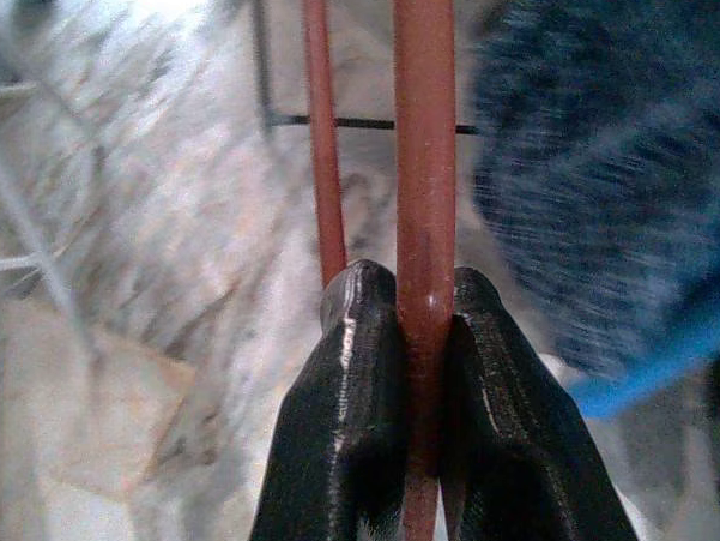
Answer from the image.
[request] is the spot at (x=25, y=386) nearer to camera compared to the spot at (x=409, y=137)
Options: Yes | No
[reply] No
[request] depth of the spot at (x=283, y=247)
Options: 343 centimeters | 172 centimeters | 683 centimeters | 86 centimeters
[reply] 86 centimeters
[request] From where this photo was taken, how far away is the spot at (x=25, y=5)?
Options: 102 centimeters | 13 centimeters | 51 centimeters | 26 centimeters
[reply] 102 centimeters
